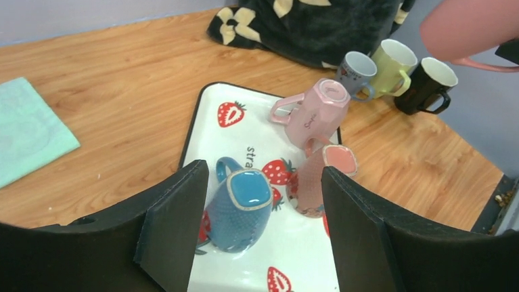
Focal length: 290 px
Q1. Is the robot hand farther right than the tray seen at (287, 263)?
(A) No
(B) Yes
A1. A

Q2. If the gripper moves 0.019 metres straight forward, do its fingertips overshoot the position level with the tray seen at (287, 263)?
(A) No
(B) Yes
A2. A

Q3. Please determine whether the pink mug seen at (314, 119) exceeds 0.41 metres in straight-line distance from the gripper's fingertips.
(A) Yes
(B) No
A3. B

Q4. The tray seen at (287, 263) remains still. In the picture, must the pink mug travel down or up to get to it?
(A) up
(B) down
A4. B

